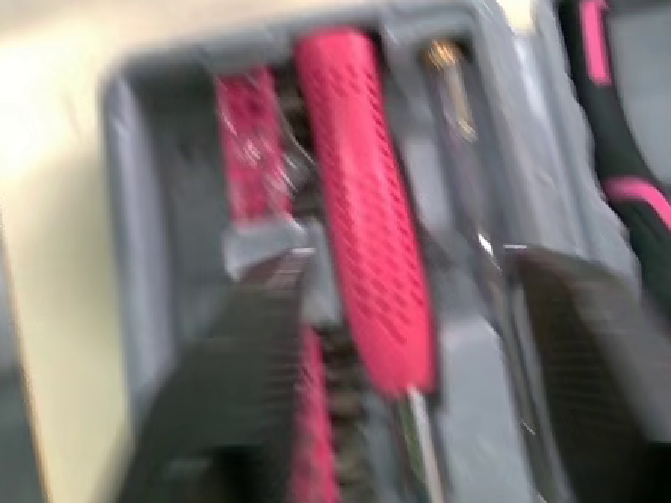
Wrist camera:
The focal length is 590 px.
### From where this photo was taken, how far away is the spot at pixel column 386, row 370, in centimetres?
About 14.7 centimetres.

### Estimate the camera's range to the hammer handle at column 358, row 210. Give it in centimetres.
About 15.0 centimetres.

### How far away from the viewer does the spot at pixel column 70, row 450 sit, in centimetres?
About 18.2 centimetres.

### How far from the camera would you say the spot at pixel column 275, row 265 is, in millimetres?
About 93 millimetres.

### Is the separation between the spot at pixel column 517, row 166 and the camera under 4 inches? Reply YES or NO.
NO.

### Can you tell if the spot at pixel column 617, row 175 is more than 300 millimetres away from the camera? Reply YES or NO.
NO.

